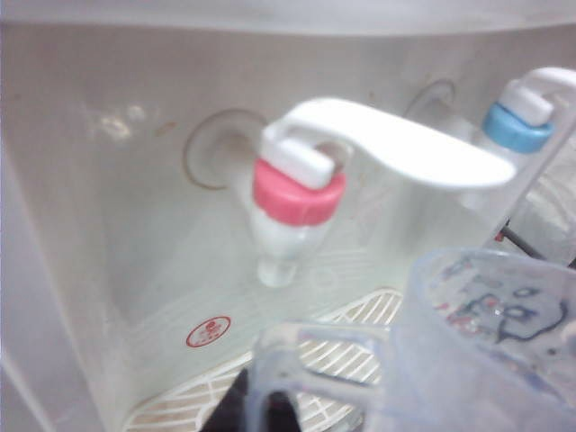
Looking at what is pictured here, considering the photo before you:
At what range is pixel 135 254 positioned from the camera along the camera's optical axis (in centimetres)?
15.7

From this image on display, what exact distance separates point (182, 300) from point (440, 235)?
182 millimetres

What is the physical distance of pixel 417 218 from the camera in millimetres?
280

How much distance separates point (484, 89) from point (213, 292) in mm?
171

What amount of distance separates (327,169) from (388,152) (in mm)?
20

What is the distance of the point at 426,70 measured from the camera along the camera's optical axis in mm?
178

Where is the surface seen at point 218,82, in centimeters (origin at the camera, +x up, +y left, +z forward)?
(4.3, 2.4, 12.9)

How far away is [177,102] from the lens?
126 millimetres

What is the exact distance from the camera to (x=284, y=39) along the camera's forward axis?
0.132 metres

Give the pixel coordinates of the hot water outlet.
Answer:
(292, 203)

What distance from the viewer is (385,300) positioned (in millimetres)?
326

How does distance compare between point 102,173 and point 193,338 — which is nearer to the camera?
point 102,173

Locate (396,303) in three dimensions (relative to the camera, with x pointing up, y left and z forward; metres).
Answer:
(-0.069, -0.080, 0.325)

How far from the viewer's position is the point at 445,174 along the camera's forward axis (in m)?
0.078

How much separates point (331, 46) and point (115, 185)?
0.087m

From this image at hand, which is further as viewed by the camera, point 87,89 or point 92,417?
point 92,417

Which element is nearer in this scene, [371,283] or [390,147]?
[390,147]

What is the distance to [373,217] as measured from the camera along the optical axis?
0.810 ft
